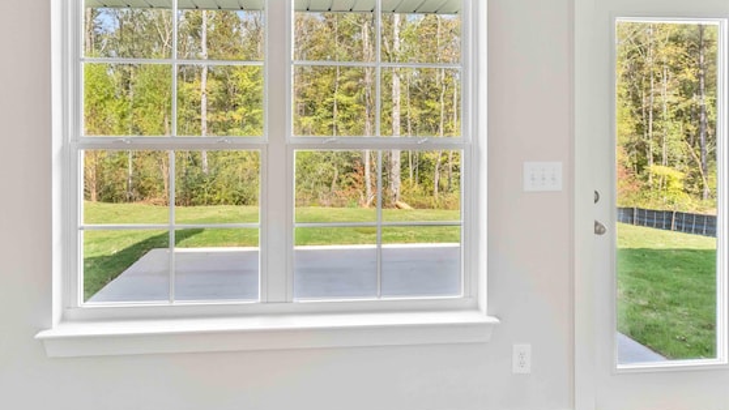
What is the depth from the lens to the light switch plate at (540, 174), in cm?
186.1
